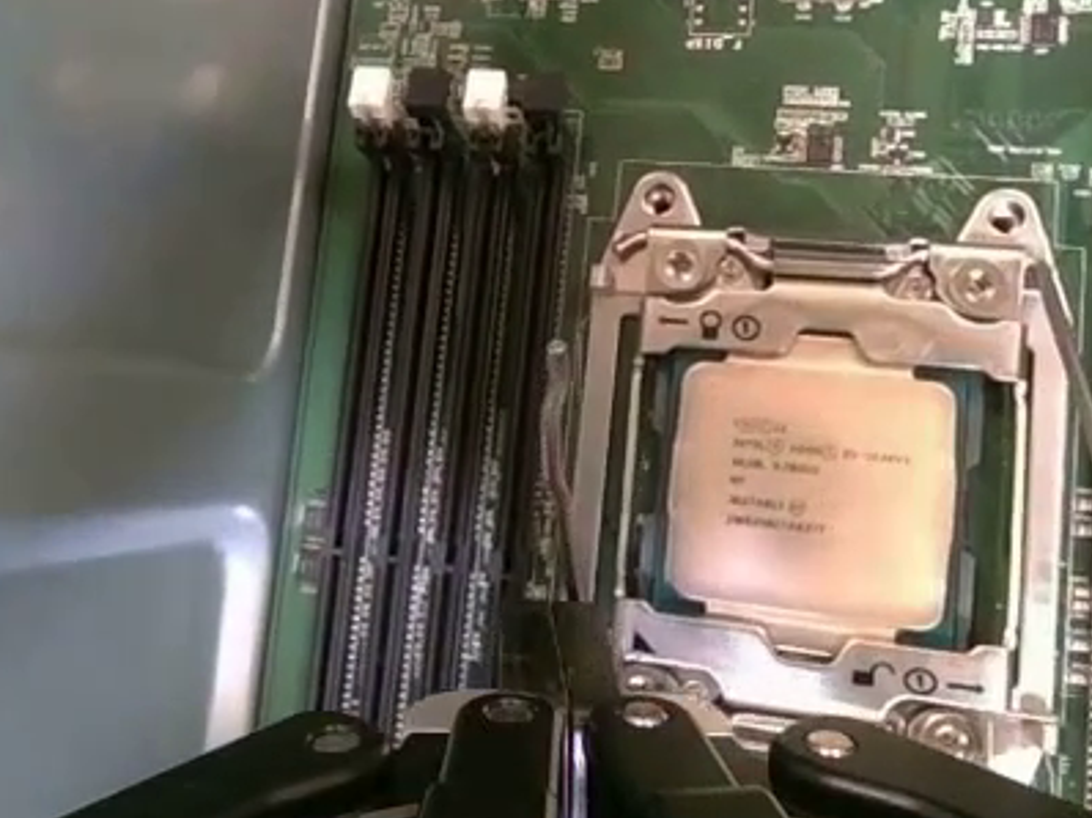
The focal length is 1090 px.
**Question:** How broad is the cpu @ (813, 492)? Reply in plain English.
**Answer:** Width-wise, the cpu @ (813, 492) comes in at 4.4cm.

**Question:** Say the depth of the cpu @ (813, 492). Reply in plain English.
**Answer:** The estimated depth of the cpu @ (813, 492) from the camera is 16.8cm.

